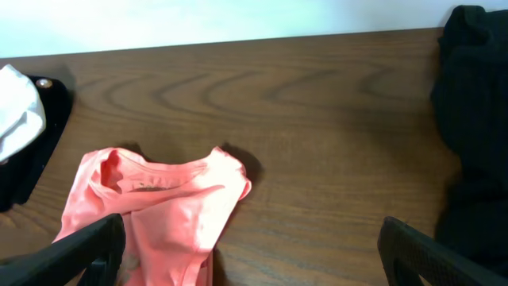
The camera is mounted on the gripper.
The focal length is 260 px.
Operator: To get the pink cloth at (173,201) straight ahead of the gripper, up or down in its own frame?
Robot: down
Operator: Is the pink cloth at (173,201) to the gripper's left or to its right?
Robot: left
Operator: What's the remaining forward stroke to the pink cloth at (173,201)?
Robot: approx. 20.2 cm
